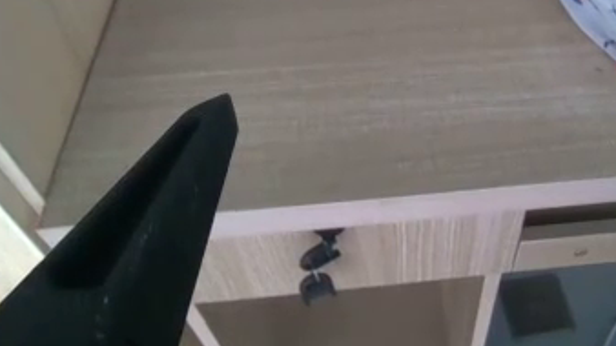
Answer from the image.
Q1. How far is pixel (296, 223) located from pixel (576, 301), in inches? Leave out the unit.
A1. 31.9

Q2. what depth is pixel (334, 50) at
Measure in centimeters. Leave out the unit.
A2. 45.1

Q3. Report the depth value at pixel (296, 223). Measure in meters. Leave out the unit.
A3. 0.379

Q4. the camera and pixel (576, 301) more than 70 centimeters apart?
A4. yes

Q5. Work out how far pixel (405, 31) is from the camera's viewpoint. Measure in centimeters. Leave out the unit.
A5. 45.5

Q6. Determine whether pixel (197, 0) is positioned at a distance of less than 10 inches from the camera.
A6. no

